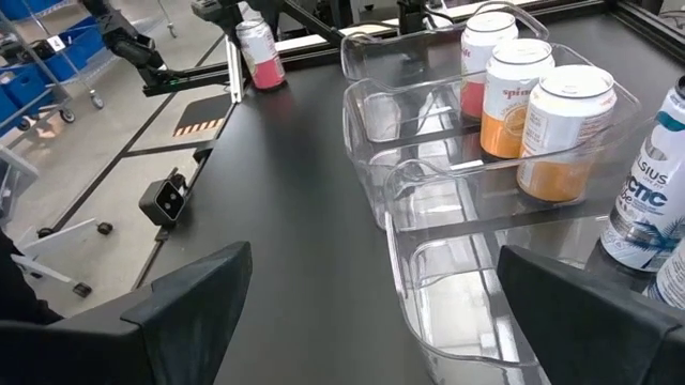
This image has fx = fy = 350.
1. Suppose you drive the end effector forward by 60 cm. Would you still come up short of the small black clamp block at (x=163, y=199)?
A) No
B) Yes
A) No
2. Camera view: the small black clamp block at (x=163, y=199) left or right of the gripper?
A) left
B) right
A) left
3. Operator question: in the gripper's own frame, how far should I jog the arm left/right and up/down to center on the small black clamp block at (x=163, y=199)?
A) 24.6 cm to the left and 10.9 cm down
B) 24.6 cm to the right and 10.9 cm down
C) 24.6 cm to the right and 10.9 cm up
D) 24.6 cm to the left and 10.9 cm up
A) 24.6 cm to the left and 10.9 cm down
